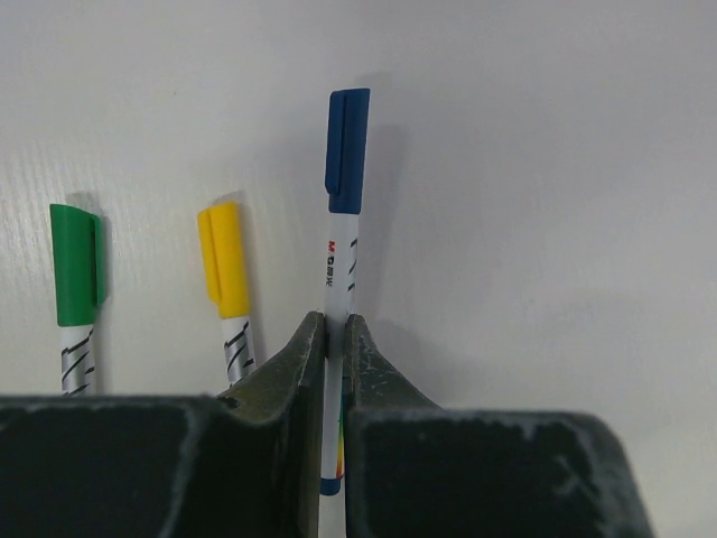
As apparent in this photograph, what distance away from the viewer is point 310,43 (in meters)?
0.17

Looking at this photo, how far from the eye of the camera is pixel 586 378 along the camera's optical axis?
6.84 inches

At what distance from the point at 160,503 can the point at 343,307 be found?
4.51 inches

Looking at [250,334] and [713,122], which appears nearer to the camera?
[250,334]

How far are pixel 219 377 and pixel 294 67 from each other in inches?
4.68

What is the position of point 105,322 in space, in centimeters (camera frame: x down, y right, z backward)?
(1.8, -8.9, -15.5)

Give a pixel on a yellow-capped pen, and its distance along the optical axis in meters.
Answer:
(224, 260), 0.152 meters

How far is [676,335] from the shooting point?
0.18 metres

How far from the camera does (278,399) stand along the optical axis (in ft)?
0.26

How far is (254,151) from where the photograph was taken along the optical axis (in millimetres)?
163

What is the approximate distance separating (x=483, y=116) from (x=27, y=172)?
6.73 inches

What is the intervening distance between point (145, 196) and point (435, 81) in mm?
119

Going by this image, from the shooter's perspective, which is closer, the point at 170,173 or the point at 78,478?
the point at 78,478

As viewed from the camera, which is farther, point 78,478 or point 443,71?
point 443,71

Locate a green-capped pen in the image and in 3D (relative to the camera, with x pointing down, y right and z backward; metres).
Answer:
[75, 266], at (-0.002, -0.095, -0.147)

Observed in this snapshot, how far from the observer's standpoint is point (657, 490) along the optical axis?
175 mm

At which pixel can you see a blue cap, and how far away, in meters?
(346, 151), 0.136 meters

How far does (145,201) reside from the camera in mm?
158

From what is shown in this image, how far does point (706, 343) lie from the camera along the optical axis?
0.18 meters

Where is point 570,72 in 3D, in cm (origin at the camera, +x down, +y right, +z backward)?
(-8.2, 8.8, -17.9)
